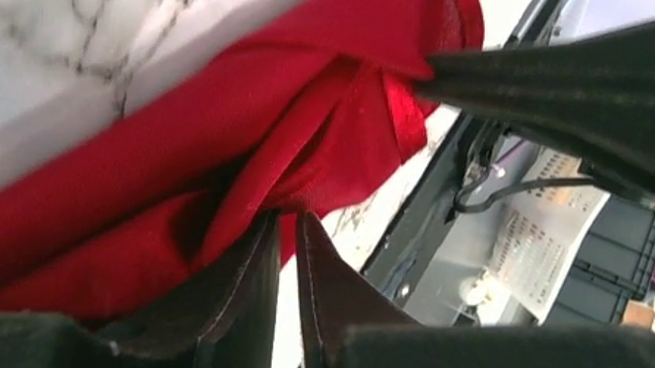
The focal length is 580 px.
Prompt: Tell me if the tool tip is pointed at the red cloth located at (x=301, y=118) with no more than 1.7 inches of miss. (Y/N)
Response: Y

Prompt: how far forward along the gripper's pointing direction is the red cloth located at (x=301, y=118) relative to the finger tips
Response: 0.9 centimeters

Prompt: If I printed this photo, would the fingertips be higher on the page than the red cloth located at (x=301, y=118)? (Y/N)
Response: N

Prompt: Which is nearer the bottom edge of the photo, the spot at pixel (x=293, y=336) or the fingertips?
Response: the spot at pixel (x=293, y=336)

